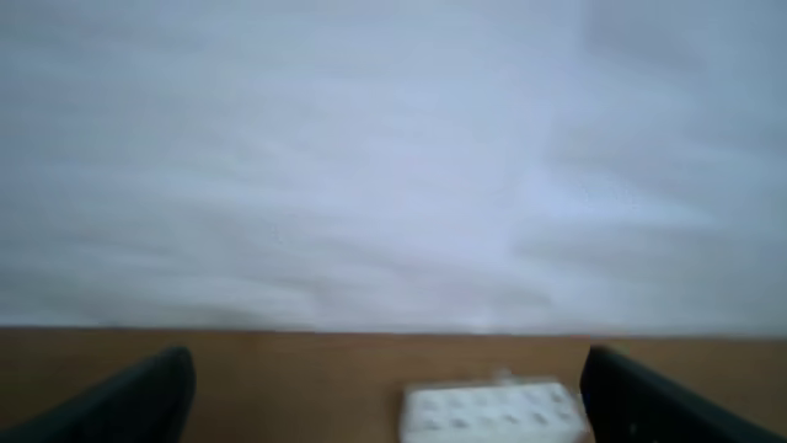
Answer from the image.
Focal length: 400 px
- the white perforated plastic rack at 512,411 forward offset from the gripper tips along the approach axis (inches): 9
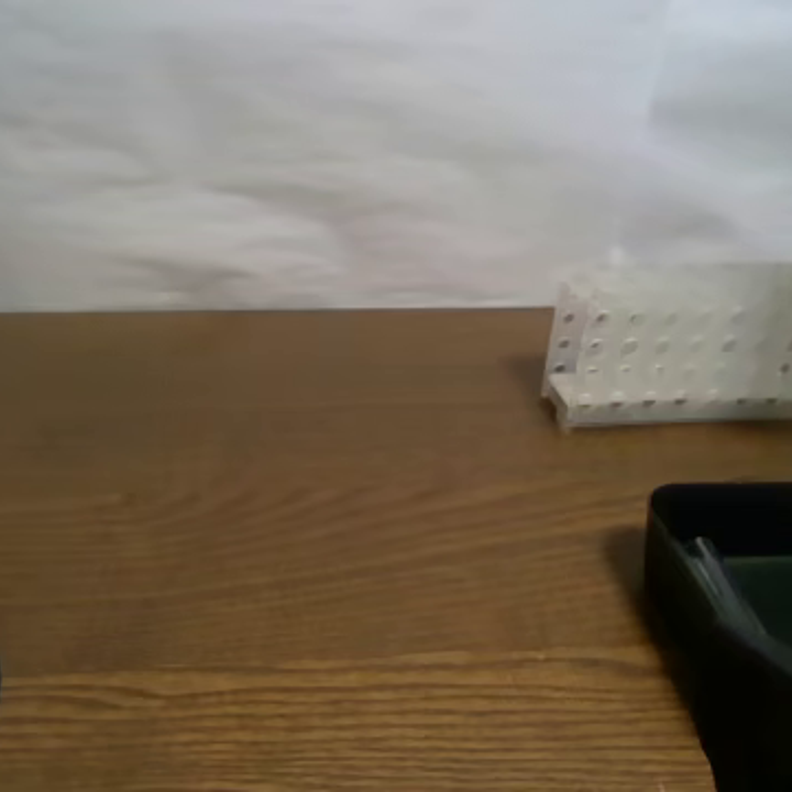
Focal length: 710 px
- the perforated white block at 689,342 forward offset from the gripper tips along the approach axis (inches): 14
